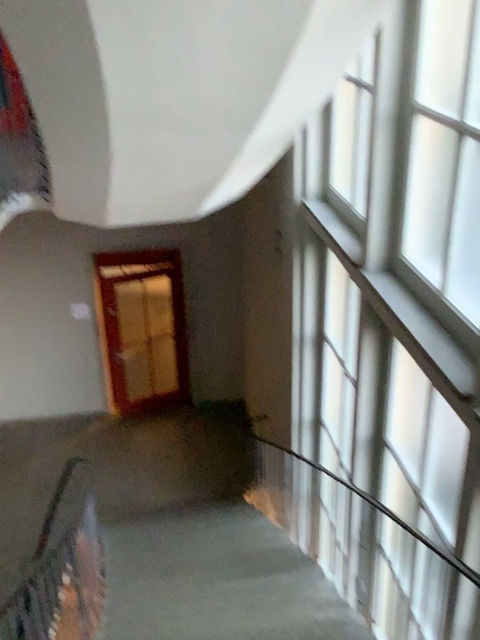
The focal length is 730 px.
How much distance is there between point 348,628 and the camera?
4378 mm

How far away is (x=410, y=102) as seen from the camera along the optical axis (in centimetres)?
399

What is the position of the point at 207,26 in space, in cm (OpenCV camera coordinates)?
(-12, -104, 264)

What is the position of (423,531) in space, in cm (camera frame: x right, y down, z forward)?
(113, 131, 442)

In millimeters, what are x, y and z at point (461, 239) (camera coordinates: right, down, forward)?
(1097, -397, 3589)

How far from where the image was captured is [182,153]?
4.14m

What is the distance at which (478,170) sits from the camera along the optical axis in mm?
3326

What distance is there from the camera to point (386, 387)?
4782mm

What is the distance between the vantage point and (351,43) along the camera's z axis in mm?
3073

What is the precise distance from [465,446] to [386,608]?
155 cm

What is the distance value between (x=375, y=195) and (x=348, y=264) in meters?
0.66

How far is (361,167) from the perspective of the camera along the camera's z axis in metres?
4.29

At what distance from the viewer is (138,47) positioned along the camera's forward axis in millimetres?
2783

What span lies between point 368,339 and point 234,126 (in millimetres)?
1749

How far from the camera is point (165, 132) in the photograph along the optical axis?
3766 mm
